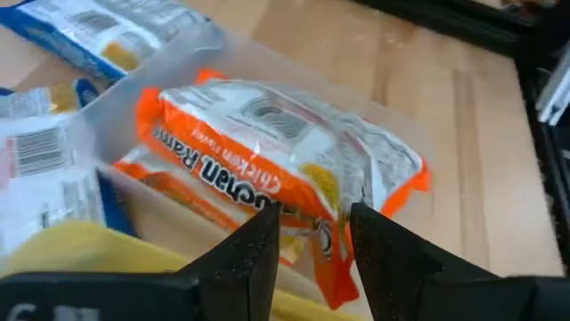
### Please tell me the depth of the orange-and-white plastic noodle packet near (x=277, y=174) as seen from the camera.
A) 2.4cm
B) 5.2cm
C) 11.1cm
C

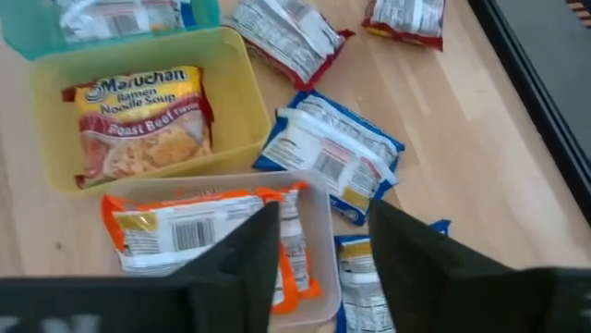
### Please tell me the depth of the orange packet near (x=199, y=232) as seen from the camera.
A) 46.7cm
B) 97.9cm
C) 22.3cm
C

